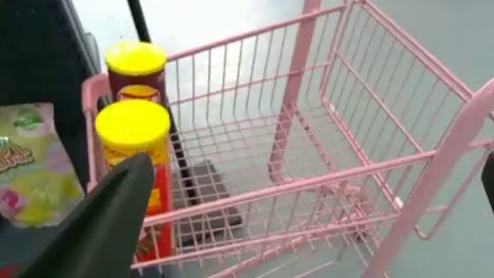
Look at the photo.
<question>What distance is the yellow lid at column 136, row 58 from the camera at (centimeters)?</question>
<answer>49.6 centimeters.</answer>
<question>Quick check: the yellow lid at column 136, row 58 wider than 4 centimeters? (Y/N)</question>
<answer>Y.</answer>
